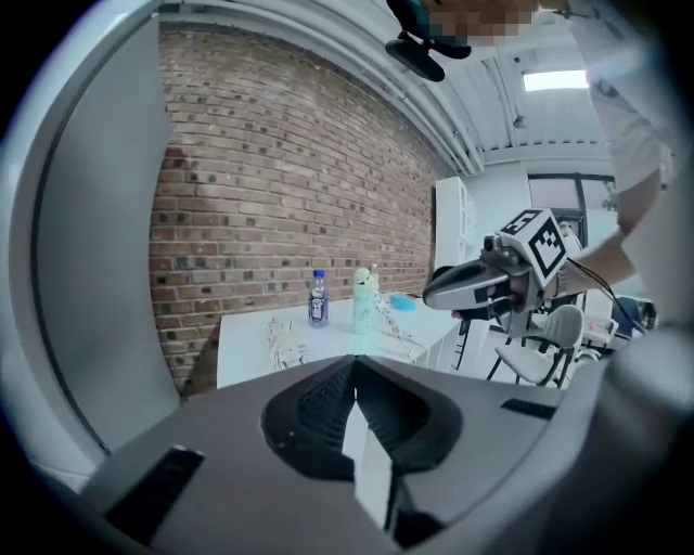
is the desk at pixel column 251, row 348 further away than 0.66 m from cam
no
What's the depth of point column 388, row 269 in this frame in m?
1.24 m
Estimate the camera's range to point column 422, row 134. [m]
1.45 m
Is the distance from the camera to point column 434, row 197 smaller than the distance from the camera to point column 452, row 188?
no
Please determine how far apart the desk at pixel column 251, row 348 and point column 288, row 153 are. [m]
0.86 m
whats closer to the camera point column 472, row 221 or point column 288, row 153
point column 288, row 153
What is the distance between the camera and point column 425, row 262 in m?
1.63 m
